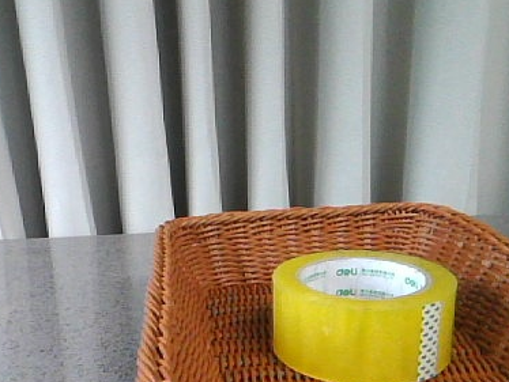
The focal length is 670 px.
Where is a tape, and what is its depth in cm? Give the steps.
Location: (362, 317)
Edges: (274, 312), (452, 324)
Apparent size = sqrt((452 - 274)^2 + (324 - 312)^2) = 178 px
Physical size ≈ 10.6 cm
Distance from the camera = focal length * physical size / apparent size = 670 * 10.6 / 178 = 39.9 cm
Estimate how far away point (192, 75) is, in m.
0.734
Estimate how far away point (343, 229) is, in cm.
56.3
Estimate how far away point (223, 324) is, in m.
0.491
